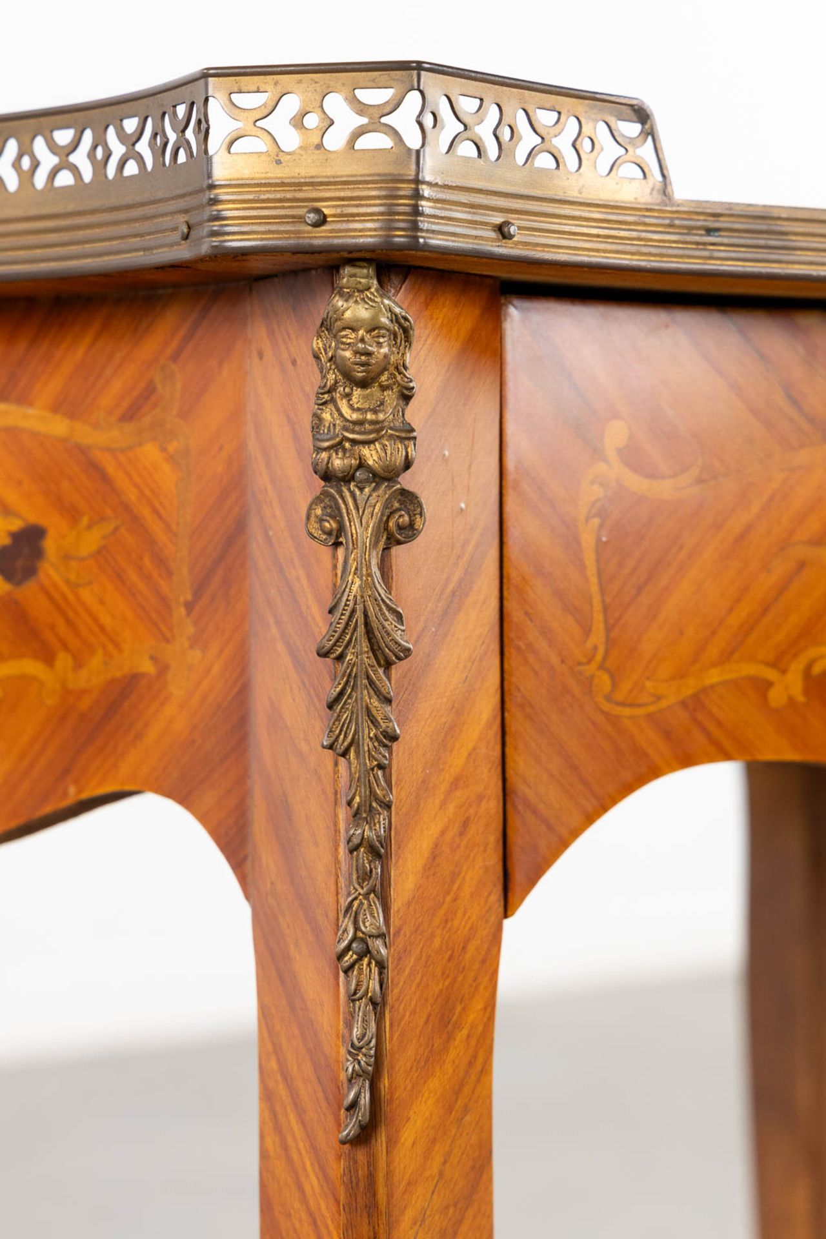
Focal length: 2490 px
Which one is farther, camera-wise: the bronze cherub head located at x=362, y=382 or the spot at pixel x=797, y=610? The spot at pixel x=797, y=610, I'd say.
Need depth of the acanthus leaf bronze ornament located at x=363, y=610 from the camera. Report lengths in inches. Estimated at 18.4 in.
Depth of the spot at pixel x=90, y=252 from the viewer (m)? It's 0.491 m away.
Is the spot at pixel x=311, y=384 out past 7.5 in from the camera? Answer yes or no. yes
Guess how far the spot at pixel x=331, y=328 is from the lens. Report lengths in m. 0.462 m.
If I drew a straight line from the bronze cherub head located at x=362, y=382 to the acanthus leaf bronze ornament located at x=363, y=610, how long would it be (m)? I get 0.043 m.
